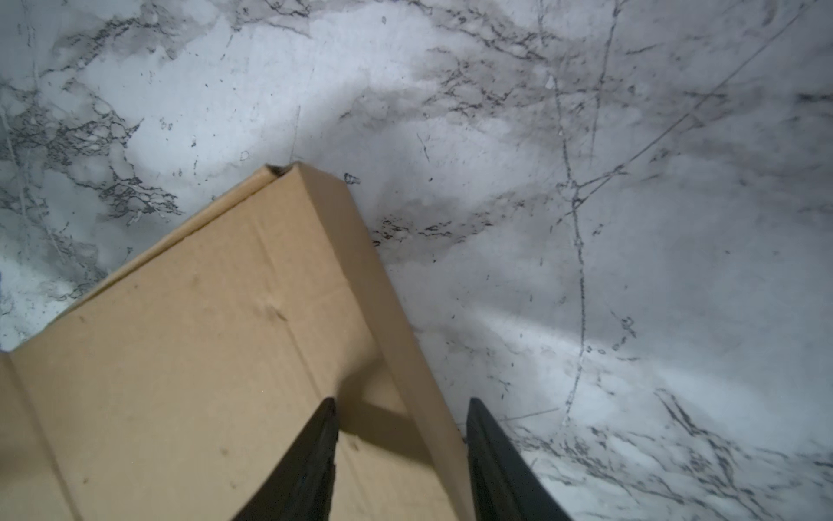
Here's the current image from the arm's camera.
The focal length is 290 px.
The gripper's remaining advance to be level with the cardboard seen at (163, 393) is 18 mm.
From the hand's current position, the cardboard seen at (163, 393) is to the left.
